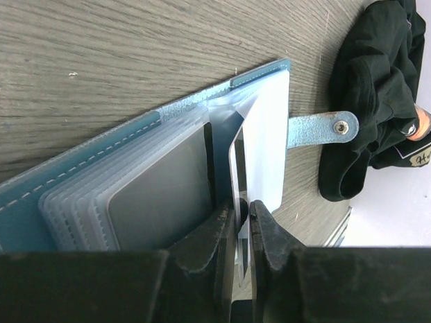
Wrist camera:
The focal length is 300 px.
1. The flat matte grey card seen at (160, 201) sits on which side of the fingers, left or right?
left
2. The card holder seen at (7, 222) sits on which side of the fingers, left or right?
left
